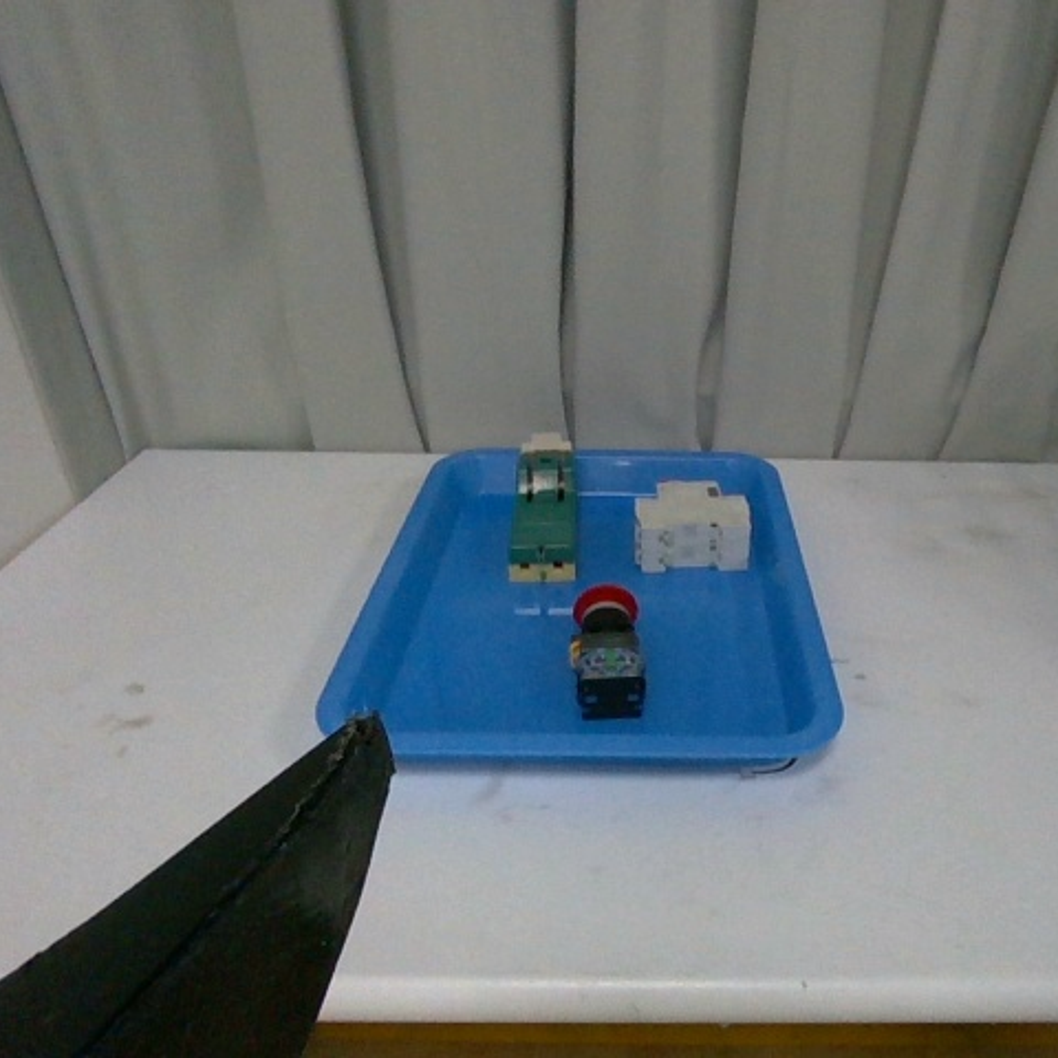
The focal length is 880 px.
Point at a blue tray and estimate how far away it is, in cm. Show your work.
Location: (455, 651)
Edge pixels: (366, 602), (816, 611)
Size in the image = √((816 − 366)² + (611 − 602)²) = 450 px
Actual size ≈ 26.3 cm
Depth = focal length × actual size / size in the image = 880 × 26.3 / 450 = 51.4 cm
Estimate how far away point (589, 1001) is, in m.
0.34
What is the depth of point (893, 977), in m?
0.35
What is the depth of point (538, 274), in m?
0.64
